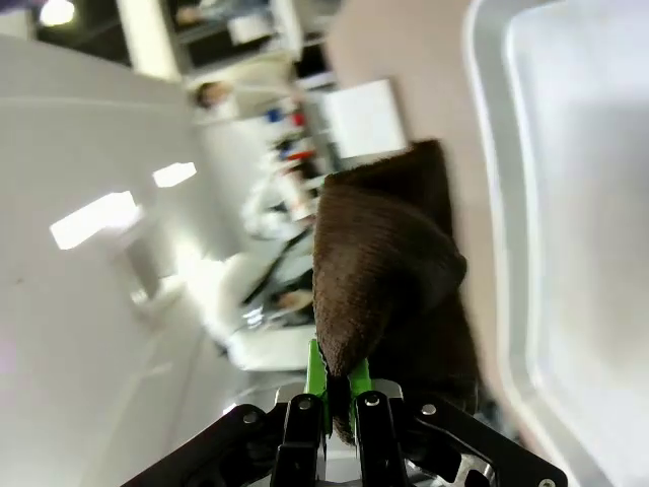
Operator: What distance is the point at [343, 92] from the camera at? Tell me briefly.
Robot: About 55 centimeters.
Operator: Between the point at [158, 143] and the point at [343, 92], what's the distance? Tell me briefly.
Robot: 422 centimeters
Operator: With the point at [479, 241] as zero, what's the depth of the point at [238, 161]? Tell me briefly.
Robot: 552 centimeters.
Operator: What distance is the point at [191, 158] from the camera at? Tell me briefly.
Robot: It's about 511 centimeters away.
Operator: What's the camera's distance to the point at [149, 392]? Tell me briefly.
Robot: Approximately 245 centimeters.
Operator: Estimate the real-world distance between the point at [238, 161] and the point at [149, 392]. Tell me briefly.
Robot: I'd say 430 centimeters.
Operator: Let me know the depth of the point at [94, 365]. Tell me briefly.
Robot: About 197 centimeters.
Operator: From where this photo was taken, how far away is the point at [158, 143]? Tell me briefly.
Robot: The camera is 408 centimeters from the point at [158, 143].
